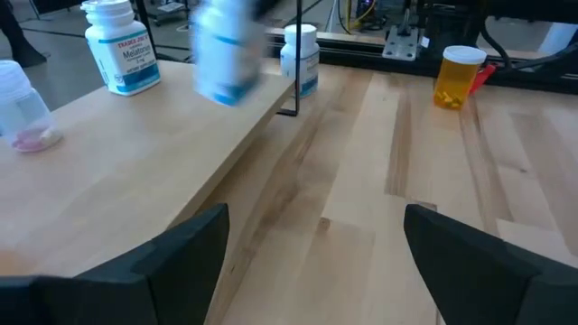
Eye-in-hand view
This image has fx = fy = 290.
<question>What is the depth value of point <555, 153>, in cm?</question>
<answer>30 cm</answer>
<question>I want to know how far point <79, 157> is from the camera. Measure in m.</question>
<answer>0.22 m</answer>
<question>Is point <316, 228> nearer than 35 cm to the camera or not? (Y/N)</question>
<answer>Y</answer>
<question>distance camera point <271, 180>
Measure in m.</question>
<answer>0.27 m</answer>
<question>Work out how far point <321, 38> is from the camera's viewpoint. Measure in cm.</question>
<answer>53 cm</answer>
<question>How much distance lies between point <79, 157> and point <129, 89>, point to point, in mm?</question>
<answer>102 mm</answer>
